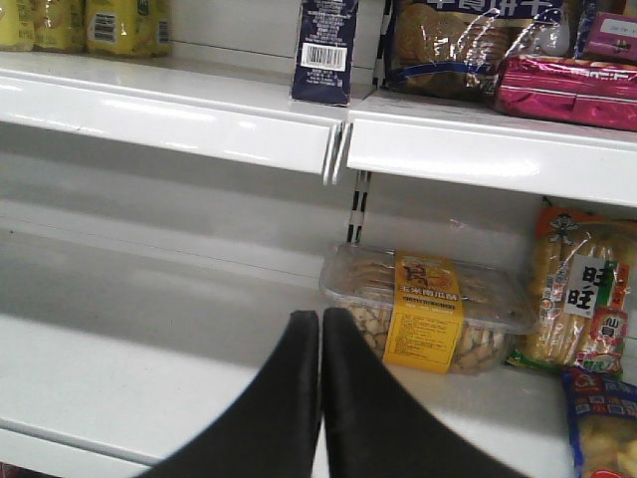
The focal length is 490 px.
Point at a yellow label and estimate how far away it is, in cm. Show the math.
Location: (428, 318)
Opposite edges: (393, 309), (463, 317)
Apparent size = sqrt((463 - 393)^2 + (317 - 309)^2) = 70 px
Physical size: about 7.2 cm
Distance from the camera = focal length * physical size / apparent size = 490 * 7.2 / 70 = 50.4 cm
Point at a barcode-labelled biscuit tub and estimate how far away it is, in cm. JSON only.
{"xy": [359, 274], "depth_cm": 58.8}
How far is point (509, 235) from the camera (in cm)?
64.5
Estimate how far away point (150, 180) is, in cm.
71.7
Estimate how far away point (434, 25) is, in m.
0.49
